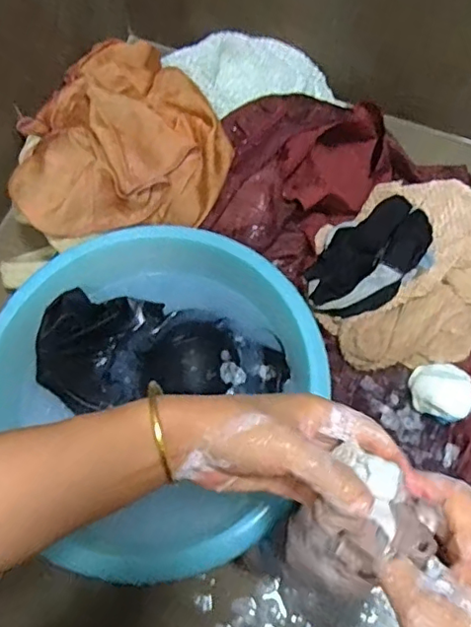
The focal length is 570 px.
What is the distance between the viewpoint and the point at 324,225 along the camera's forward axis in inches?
27.04

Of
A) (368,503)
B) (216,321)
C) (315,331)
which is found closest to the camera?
(368,503)

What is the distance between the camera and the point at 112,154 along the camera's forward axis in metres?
0.63

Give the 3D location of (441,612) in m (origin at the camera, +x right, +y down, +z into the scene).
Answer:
(0.107, 0.155, 0.304)

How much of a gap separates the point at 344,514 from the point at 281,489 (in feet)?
0.20

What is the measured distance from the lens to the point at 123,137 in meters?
0.63

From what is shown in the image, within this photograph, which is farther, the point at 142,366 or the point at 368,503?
the point at 142,366

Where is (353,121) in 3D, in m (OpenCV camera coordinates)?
(0.136, -0.223, 0.655)

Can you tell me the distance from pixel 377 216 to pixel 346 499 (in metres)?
0.42

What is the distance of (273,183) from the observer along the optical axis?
25.79 inches

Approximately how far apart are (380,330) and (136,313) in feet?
0.91

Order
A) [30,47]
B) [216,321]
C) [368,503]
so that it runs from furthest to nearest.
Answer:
[30,47]
[216,321]
[368,503]

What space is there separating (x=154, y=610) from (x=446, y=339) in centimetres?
42.1

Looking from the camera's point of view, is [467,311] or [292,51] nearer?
[467,311]

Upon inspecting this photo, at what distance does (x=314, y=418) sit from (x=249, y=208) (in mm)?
356

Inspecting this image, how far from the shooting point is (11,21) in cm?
70.2

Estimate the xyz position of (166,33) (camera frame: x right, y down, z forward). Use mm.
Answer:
(-107, -435, 866)

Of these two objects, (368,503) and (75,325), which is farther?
(75,325)

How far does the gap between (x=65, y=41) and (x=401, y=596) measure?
2.588 ft

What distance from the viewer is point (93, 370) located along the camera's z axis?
622mm

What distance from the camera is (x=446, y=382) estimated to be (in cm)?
63.3

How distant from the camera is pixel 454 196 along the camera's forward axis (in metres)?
0.69

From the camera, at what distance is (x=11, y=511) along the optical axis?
0.29 meters
